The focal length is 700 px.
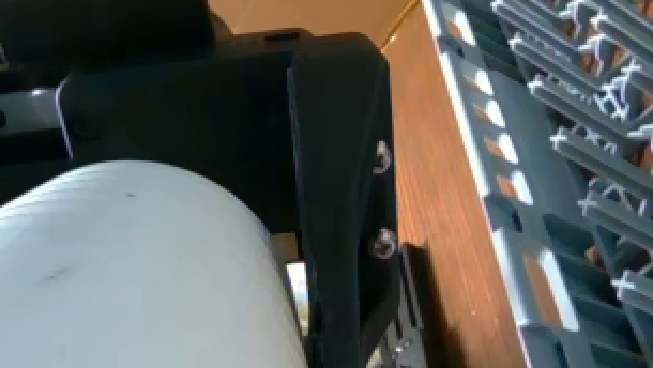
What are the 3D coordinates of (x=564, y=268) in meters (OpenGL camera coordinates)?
(0.139, -0.050, -0.408)

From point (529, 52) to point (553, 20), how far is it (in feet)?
0.339

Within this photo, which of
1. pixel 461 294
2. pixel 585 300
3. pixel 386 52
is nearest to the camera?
pixel 585 300

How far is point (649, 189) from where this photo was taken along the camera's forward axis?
16.62 inches

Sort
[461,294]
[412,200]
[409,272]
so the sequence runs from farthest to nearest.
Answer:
[412,200], [409,272], [461,294]

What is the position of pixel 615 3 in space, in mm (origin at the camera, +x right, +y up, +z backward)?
(185, 116, -450)

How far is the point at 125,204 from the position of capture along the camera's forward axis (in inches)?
4.00

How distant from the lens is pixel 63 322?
0.064 m

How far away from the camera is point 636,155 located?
1.502 feet

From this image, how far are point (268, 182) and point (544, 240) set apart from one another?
289 mm

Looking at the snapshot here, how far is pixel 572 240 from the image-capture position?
432 mm

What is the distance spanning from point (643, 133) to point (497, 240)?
0.433 feet

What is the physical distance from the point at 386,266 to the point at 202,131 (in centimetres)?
5.1

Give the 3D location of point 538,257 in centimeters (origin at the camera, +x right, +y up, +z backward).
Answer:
(12.2, -4.3, -40.1)

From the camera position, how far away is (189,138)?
0.155 metres

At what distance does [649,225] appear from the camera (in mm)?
392

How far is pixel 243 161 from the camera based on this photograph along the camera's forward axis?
0.522 feet

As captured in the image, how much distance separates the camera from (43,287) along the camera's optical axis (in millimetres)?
70

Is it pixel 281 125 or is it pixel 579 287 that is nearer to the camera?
pixel 281 125

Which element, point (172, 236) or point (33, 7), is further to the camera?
point (33, 7)

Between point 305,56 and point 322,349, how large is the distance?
6.8 cm

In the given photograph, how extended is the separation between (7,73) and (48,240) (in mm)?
96

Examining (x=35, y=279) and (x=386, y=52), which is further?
(x=386, y=52)
